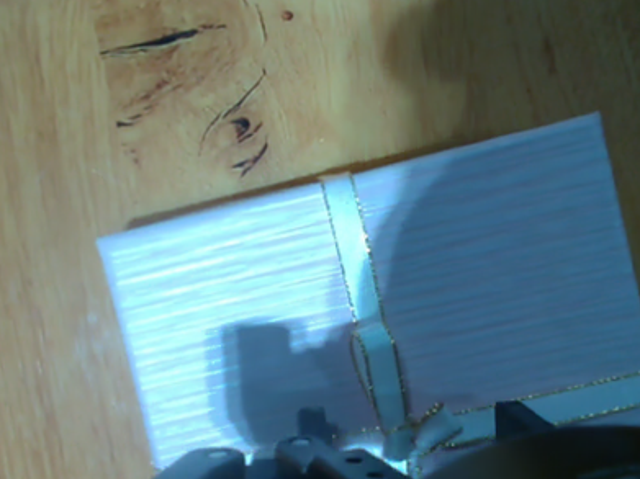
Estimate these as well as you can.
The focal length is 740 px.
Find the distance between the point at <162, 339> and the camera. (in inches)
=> 8.6in, roughly.
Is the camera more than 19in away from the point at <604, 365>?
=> no
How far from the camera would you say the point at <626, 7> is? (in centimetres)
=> About 24.9cm from the camera.
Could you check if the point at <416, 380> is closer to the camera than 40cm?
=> yes
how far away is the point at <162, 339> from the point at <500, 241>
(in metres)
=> Around 0.103m, point to point.
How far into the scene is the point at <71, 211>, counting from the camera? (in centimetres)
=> The camera is 25.0cm from the point at <71, 211>.
